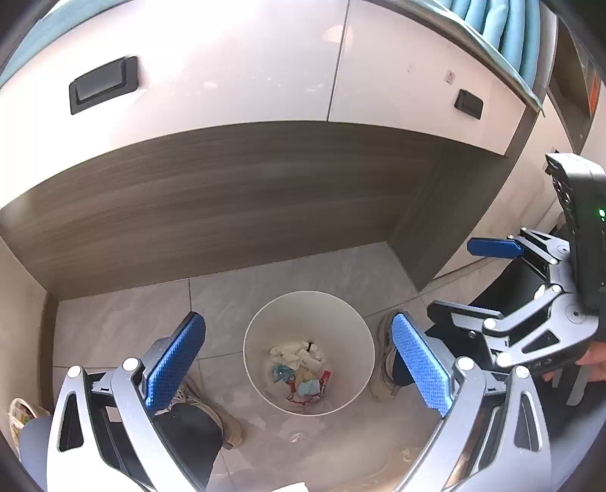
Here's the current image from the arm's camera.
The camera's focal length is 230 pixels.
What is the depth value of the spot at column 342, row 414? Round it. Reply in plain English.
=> The camera is separated from the spot at column 342, row 414 by 52 cm.
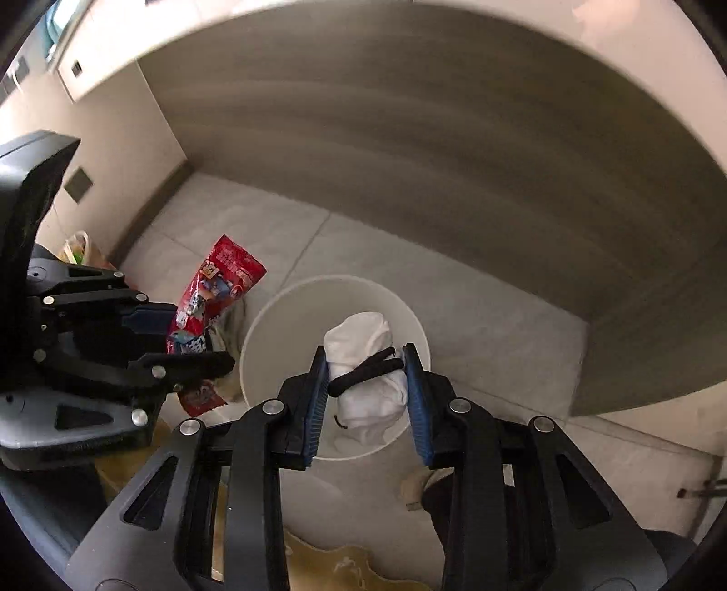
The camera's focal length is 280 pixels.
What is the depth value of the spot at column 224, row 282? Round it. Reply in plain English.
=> The camera is separated from the spot at column 224, row 282 by 15 cm.
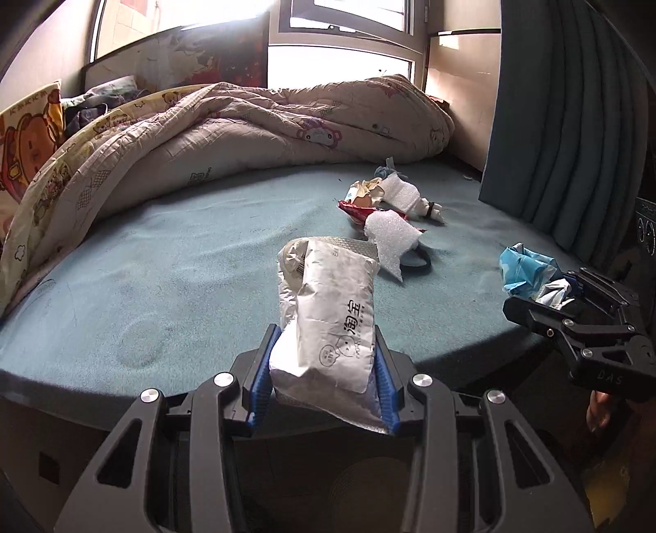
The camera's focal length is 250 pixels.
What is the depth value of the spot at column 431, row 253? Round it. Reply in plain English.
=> The camera is separated from the spot at column 431, row 253 by 29 cm.
